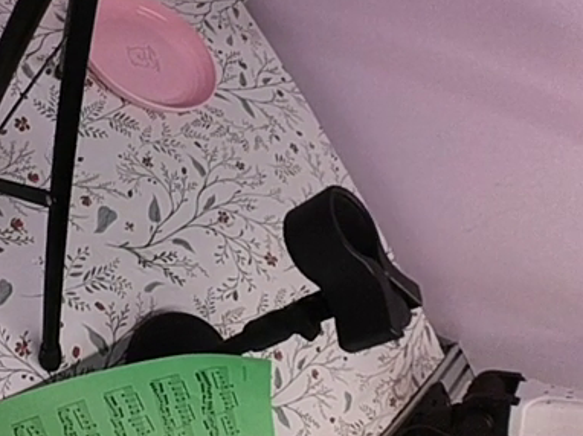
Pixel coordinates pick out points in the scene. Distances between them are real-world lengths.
est. distance the spot at pixel <99, 67> to the spot at pixel <2, 389>	14 inches.
depth reading for the spot at pixel <531, 171>	28 inches.
distance from camera to the spot at pixel <154, 320>	18 inches.
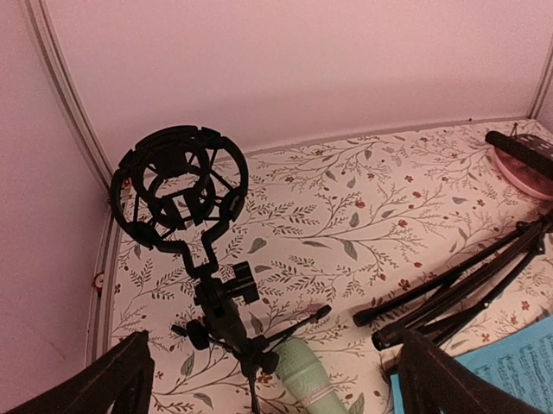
est. distance the spot at pixel <314, 282> to the spot at pixel <405, 247>	6 inches.
depth reading for the spot at pixel <76, 107>	16 inches.
distance from camera to the spot at pixel <64, 128>	16 inches.
